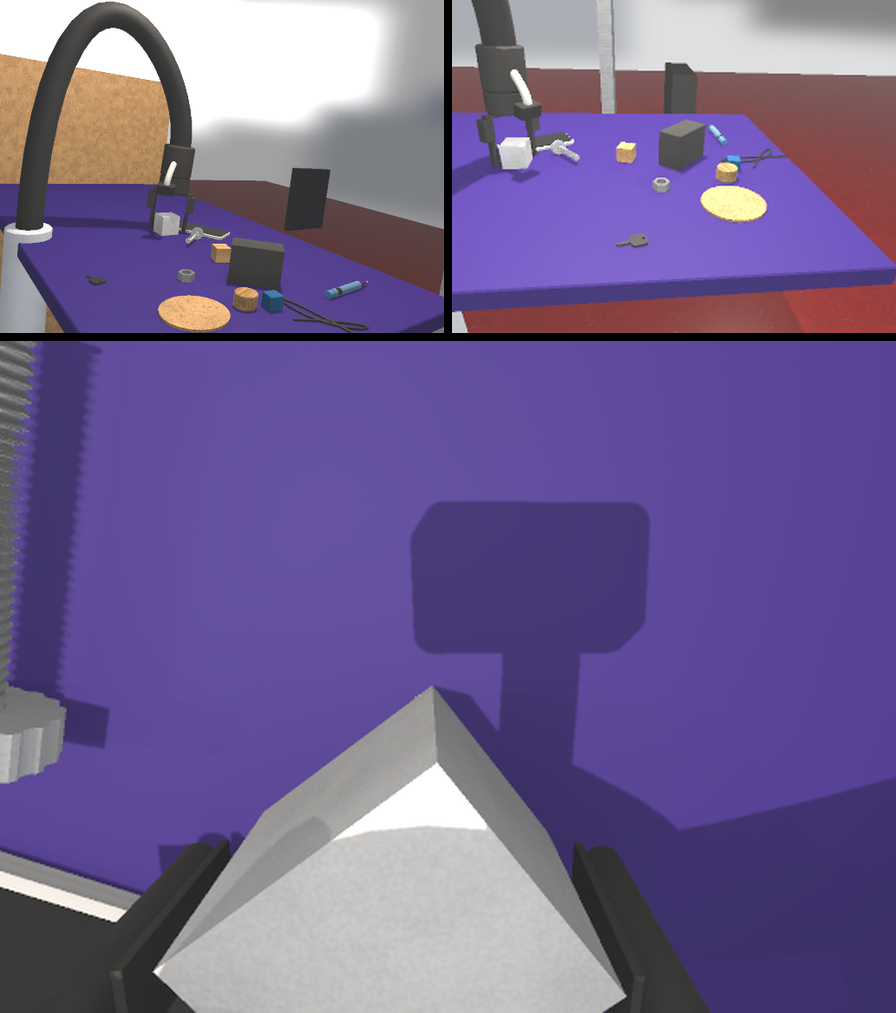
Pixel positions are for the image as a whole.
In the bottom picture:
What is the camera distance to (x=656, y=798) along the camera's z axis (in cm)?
11.1

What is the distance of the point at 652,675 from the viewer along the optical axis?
0.105m

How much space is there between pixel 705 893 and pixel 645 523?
84 millimetres

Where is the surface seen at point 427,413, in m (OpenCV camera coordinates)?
(-0.004, -0.049, 0.094)

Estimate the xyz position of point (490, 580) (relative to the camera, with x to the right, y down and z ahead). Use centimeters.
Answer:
(0.9, -1.9, 10.0)

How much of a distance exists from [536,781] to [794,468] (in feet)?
0.265

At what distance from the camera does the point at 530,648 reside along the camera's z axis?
0.103 m

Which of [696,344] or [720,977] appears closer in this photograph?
[696,344]

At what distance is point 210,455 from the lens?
0.094 metres

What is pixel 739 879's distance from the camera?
0.116 m

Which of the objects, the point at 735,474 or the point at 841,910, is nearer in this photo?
the point at 735,474

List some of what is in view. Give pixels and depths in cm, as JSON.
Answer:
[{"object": "block", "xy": [396, 893], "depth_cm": 6.3}]

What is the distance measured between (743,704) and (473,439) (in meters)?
0.078

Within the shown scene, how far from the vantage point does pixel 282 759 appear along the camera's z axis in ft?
0.346

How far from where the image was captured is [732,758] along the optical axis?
11.0 cm

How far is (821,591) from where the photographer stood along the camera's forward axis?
0.104 m

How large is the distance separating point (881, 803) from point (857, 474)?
0.236 ft
